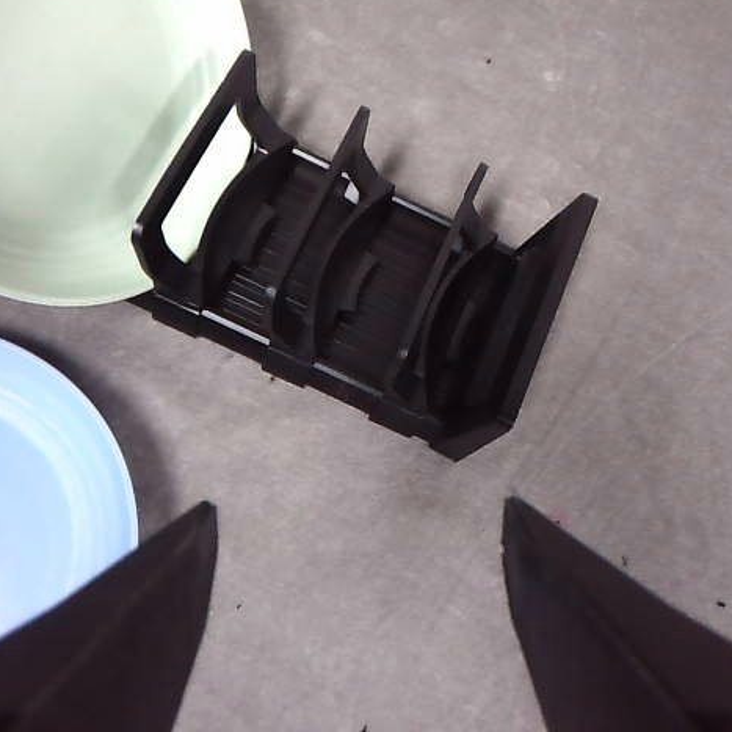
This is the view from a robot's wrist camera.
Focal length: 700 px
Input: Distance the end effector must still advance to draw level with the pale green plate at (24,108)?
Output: That'd be 21.2 cm.
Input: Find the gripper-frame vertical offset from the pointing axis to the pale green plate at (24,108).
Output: The gripper should go 6.0 cm up.
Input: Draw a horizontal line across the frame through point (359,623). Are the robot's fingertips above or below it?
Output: In the frame, the robot's fingertips are above point (359,623).
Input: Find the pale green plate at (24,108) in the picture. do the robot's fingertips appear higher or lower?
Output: In the picture, the robot's fingertips appear lower than the pale green plate at (24,108).
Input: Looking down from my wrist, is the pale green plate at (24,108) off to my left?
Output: yes
